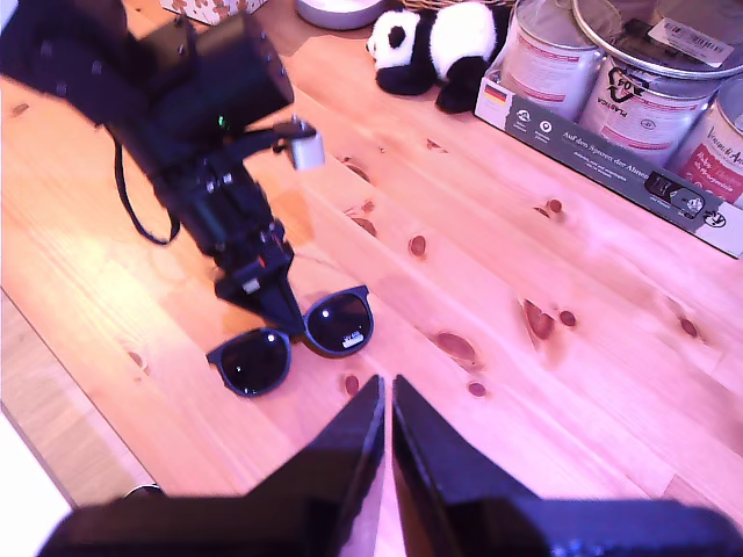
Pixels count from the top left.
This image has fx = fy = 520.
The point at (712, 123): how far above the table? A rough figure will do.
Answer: 10 cm
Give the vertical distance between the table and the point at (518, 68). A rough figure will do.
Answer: 8 cm
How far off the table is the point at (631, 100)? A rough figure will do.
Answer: 10 cm
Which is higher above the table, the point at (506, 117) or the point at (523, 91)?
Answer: The point at (523, 91)
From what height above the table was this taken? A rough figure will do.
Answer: 41 cm
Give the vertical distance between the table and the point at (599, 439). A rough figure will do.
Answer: 0 cm
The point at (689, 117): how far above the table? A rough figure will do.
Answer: 10 cm
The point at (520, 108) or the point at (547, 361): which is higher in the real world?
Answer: The point at (520, 108)
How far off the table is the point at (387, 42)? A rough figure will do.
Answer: 4 cm
